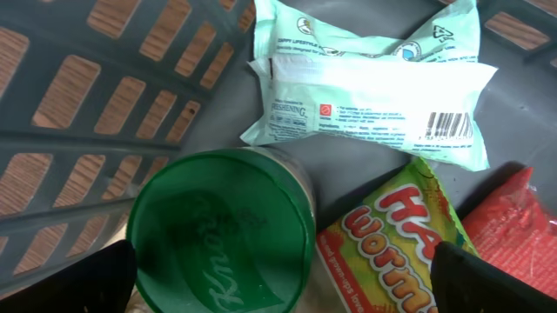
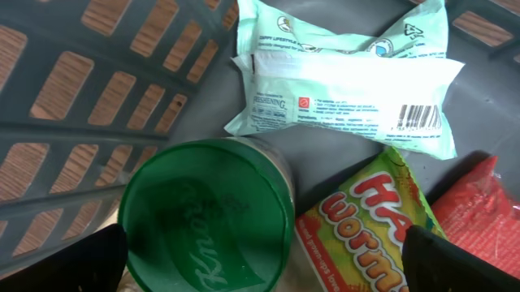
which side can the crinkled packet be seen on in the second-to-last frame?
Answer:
right
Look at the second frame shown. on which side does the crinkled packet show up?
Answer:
right
